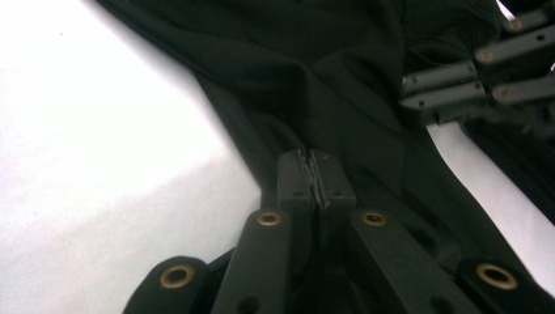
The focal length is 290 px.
The Euclidean distance from the spot at (60, 186) to the fabric near (340, 98) measures thirteen centimetres.
In camera coordinates, the fabric near (340, 98) has a depth of fifteen centimetres.
The spot at (238, 131) appears at a camera distance of ten centimetres.
From the spot at (53, 41) to the spot at (519, 100) it is twenty centimetres.
The photo places the spot at (53, 41) at a depth of eleven centimetres.
The distance of the spot at (340, 32) from the spot at (127, 83) is about twelve centimetres.
The estimated depth of the spot at (60, 186) from the camera is nine centimetres.
A straight line from the spot at (394, 206) to the spot at (238, 131) would be nine centimetres long.
